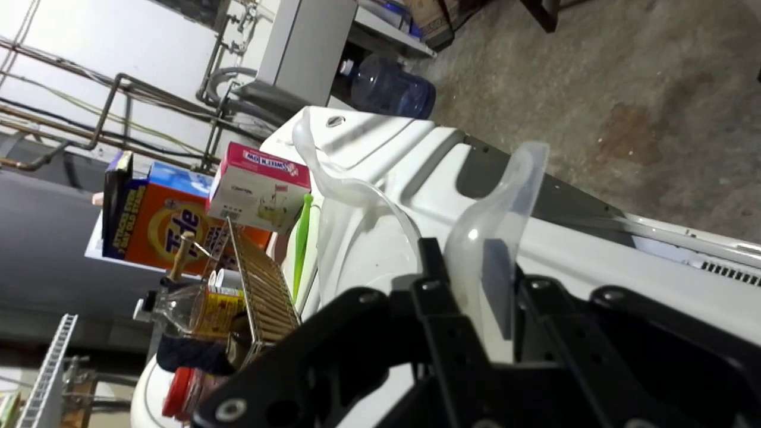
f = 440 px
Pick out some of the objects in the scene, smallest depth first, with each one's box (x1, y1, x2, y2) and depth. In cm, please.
1. red lid jar: [162, 367, 227, 422], 59.0 cm
2. metal wire rack: [193, 218, 300, 365], 59.2 cm
3. white washing machine: [131, 107, 761, 428], 59.3 cm
4. clear plastic bottle: [134, 282, 246, 341], 60.9 cm
5. green plastic utensil: [293, 194, 313, 304], 70.2 cm
6. cardboard box: [206, 142, 310, 233], 75.1 cm
7. orange Tide detergent box: [102, 152, 271, 275], 81.2 cm
8. clear plastic bottle: [339, 54, 436, 119], 230.2 cm

